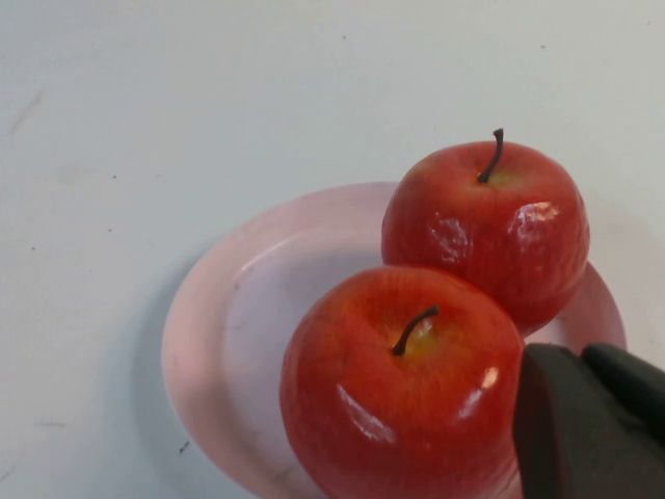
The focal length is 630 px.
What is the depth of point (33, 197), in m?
0.37
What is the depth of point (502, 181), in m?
0.23
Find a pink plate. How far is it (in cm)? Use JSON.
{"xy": [241, 301], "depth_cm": 29.5}
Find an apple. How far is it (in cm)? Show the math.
Position in the image: (490, 213)
Edge pixels: (405, 176), (584, 270)
Size in pixels = sqrt((584 - 405)**2 + (270 - 176)**2) = 202 px
Actual size ~ 7.6 cm
Distance from the camera = focal length * actual size / size in pixels = 630 * 7.6 / 202 = 23.7 cm
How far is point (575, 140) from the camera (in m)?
0.38
